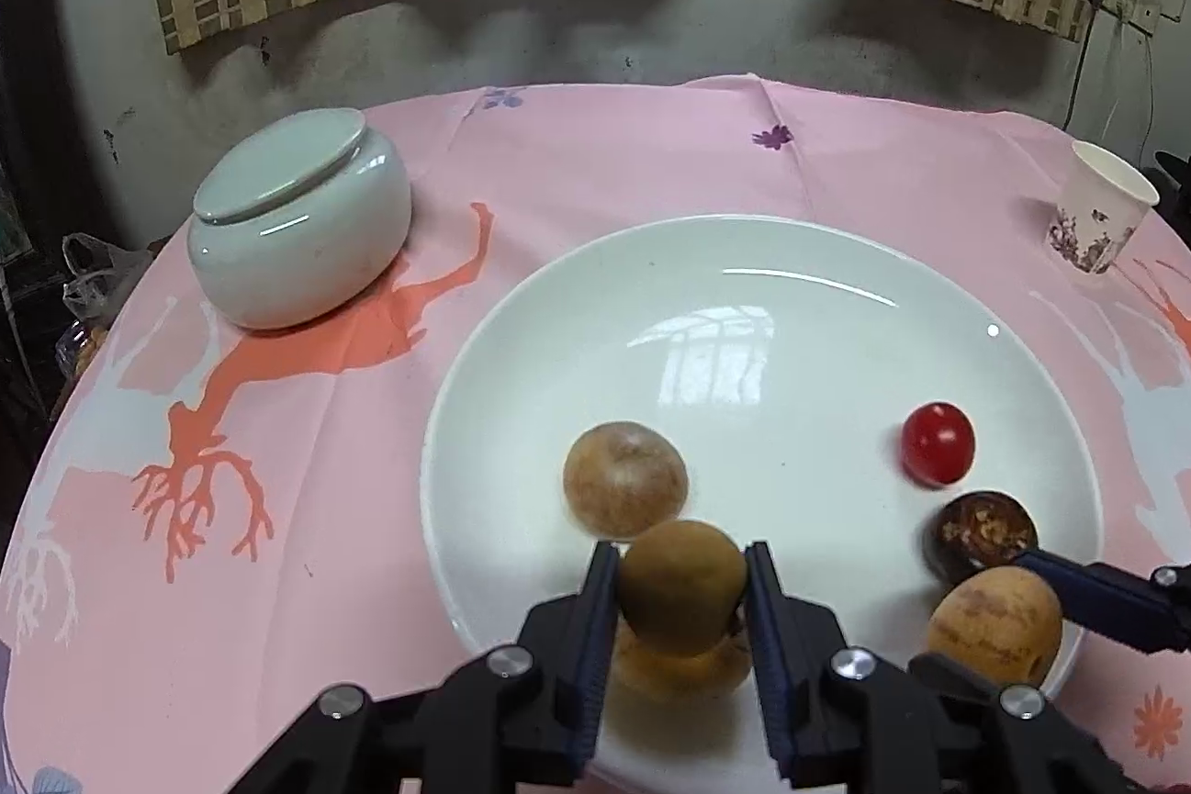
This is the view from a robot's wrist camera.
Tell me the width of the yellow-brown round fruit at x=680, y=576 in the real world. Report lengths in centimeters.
2.5
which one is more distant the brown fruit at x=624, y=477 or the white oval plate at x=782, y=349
white oval plate
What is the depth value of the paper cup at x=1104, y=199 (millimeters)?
266
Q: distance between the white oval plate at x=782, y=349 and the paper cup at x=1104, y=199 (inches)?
9.9
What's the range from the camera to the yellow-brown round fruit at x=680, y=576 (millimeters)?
107
